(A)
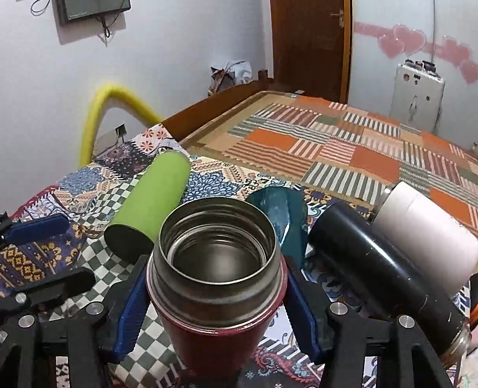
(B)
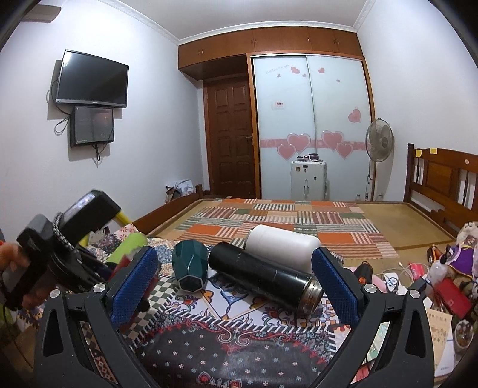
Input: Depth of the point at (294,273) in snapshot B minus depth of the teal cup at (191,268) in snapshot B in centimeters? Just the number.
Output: -4.4
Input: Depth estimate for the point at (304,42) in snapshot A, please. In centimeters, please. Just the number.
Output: 226.3
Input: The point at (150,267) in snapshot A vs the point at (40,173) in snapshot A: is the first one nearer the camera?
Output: yep
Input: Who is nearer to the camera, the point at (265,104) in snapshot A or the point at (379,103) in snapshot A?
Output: point at (265,104) in snapshot A
